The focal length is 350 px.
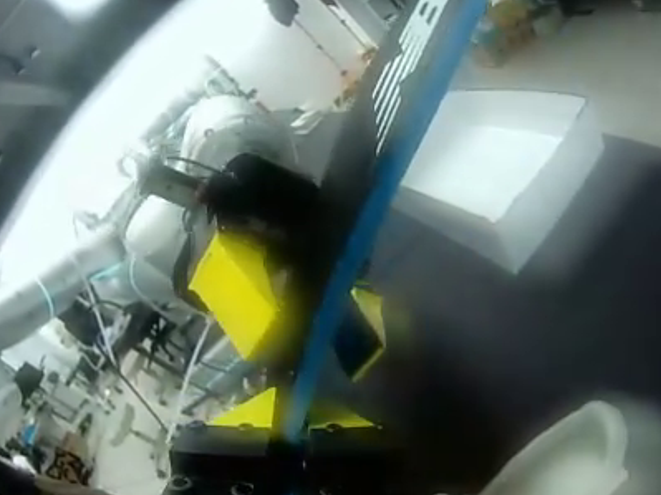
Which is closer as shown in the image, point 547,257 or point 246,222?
point 246,222

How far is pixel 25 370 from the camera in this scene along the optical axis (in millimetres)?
3066

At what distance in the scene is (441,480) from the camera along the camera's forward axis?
310 millimetres

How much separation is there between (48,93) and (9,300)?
4.18 metres

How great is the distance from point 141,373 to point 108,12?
14.170 ft

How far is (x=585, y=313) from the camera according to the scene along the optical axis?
32.3 centimetres

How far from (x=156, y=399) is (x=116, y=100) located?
348.8cm

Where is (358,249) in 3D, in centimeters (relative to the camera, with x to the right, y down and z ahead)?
(0.6, 0.0, 7.2)

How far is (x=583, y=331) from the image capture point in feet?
1.02

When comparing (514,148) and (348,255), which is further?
(514,148)

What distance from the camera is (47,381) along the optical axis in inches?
128.16

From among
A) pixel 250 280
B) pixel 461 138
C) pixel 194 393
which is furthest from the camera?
pixel 194 393

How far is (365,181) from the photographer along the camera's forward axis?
7.1 cm

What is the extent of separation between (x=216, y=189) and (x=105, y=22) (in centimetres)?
482.4

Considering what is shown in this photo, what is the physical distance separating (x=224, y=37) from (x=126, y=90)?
4.588 ft

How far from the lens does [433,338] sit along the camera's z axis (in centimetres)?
46.0

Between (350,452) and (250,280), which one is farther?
(250,280)

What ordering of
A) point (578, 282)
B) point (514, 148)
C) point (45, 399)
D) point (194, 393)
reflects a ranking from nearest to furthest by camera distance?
point (578, 282) → point (514, 148) → point (194, 393) → point (45, 399)

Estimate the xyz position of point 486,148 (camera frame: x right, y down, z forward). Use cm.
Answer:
(24.2, -15.3, 48.7)

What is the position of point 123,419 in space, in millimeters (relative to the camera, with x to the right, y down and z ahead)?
(-1284, 1086, 1725)

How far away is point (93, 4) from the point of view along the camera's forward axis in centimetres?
264.6

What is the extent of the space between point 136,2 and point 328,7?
255.4 centimetres

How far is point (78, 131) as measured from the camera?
3.35 metres
